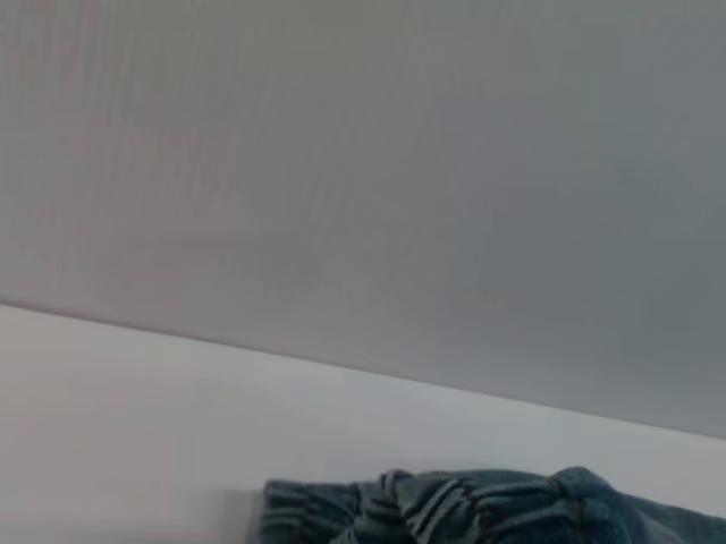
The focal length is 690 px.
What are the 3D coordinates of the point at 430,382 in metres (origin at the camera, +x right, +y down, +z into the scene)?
(0.046, 0.066, 0.420)

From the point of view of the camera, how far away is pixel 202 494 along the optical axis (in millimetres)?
319

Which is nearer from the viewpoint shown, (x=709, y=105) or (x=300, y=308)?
(x=709, y=105)

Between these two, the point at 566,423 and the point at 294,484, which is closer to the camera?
the point at 294,484

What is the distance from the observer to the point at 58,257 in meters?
0.34

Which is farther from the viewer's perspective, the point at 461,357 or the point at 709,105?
the point at 461,357

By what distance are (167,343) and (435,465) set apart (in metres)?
0.16

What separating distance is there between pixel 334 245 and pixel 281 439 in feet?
0.34

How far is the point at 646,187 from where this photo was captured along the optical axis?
32.7 cm

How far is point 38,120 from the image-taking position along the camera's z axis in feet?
0.96

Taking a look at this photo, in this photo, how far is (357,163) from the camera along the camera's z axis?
31.1 cm

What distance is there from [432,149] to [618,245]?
4.51 inches

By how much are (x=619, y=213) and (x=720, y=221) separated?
0.170ft

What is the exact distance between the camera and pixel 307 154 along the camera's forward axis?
30.7cm

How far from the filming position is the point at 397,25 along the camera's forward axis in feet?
0.89

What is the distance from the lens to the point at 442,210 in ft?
1.08

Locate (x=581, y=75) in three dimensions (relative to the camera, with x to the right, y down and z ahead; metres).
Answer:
(0.094, -0.083, 0.288)

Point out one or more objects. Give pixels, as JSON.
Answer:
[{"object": "gathered band", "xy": [477, 503]}]
